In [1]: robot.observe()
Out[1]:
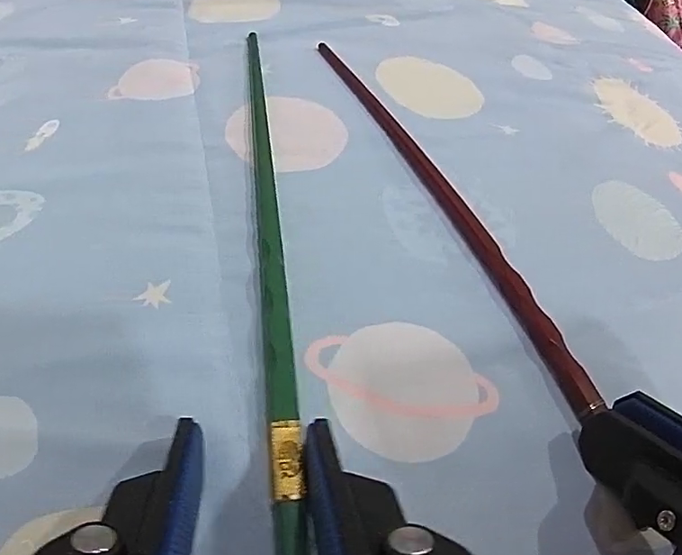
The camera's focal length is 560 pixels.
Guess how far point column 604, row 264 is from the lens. 19.1 centimetres
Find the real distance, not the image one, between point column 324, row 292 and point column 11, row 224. 10.4 centimetres
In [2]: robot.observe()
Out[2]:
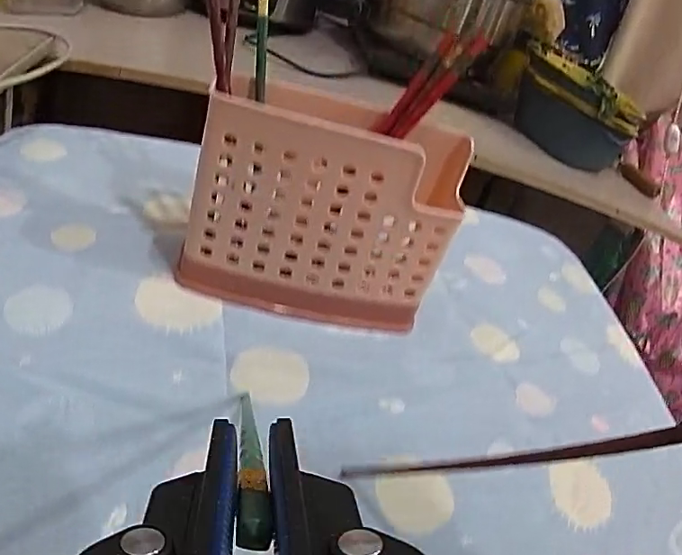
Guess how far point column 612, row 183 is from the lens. 92.2 centimetres
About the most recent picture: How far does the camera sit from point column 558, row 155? 88.2 centimetres
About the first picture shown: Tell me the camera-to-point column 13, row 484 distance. 10.7 centimetres
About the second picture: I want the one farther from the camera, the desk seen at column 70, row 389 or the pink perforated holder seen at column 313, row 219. the pink perforated holder
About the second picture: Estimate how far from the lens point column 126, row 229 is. 41.0 centimetres
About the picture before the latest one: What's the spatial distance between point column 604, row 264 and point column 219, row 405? 14.7 centimetres
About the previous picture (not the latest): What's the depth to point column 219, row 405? 13.2 centimetres
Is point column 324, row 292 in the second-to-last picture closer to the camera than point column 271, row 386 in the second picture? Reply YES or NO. YES
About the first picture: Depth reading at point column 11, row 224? 15.7 centimetres
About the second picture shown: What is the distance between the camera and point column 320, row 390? 35.0 centimetres
